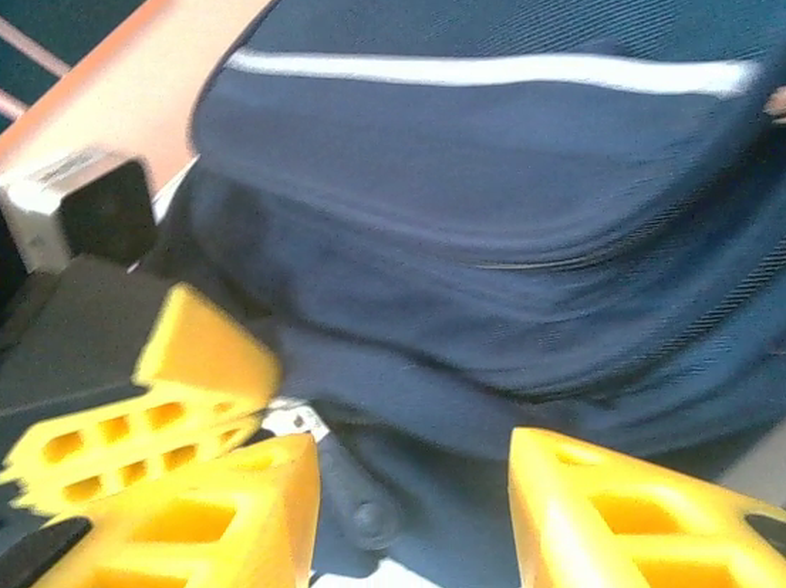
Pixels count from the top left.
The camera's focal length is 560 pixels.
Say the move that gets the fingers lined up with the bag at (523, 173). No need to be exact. 3 cm right; 3 cm up
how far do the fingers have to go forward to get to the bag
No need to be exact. 7 cm
